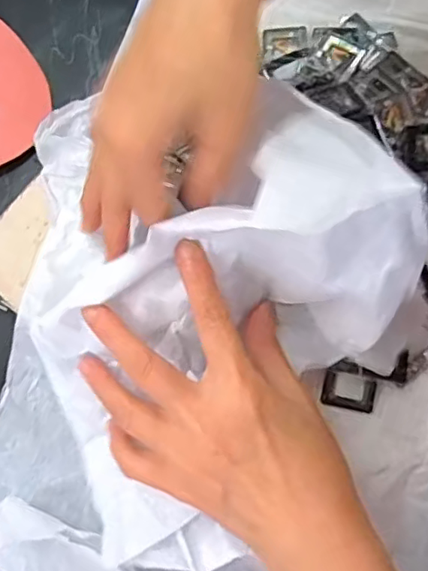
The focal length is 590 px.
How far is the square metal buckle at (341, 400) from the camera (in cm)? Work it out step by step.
Edges: (322, 385), (375, 396)
True size ≈ 3.1 cm
Apparent size = √((375 - 322)² + (396 - 385)²) = 54 px
Distance = focal length × true size / apparent size = 590 × 3.1 / 54 = 33.9 cm
